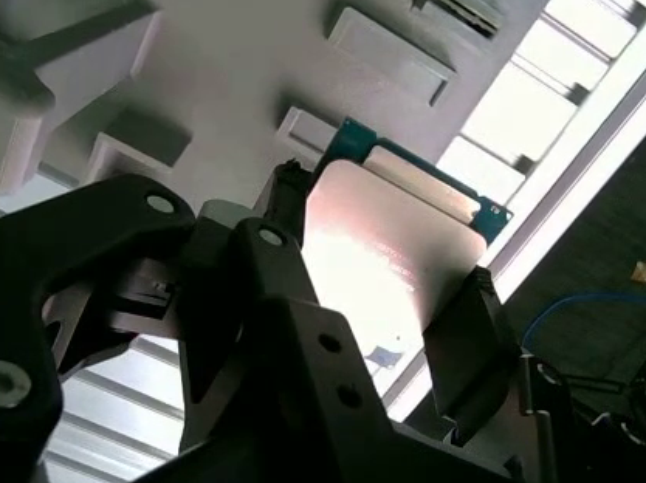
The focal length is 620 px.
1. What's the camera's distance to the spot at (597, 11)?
It's roughly 10.8 inches from the lens.
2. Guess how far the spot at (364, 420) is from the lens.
The spot at (364, 420) sits about 3.1 inches away.
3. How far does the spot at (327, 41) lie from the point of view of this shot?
Its depth is about 10.8 inches.
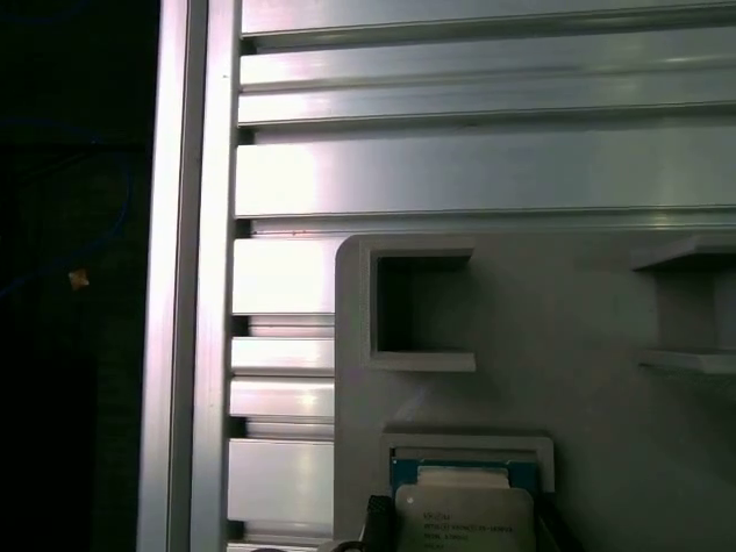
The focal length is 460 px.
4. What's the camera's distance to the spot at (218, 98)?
It's roughly 7.6 inches from the lens.
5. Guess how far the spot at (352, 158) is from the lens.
The spot at (352, 158) sits about 7.5 inches away.
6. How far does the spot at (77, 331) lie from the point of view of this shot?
Its depth is about 43.1 inches.
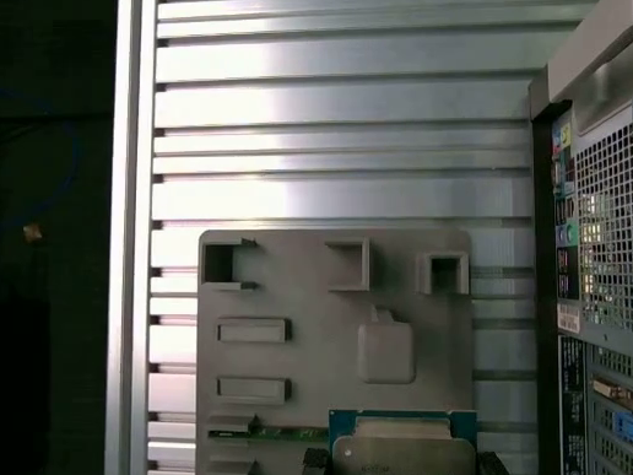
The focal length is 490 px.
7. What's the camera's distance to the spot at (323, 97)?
It's roughly 15.7 inches from the lens.
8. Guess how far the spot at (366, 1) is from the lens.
The spot at (366, 1) sits about 15.7 inches away.
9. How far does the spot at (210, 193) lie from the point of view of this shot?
Its depth is about 16.1 inches.
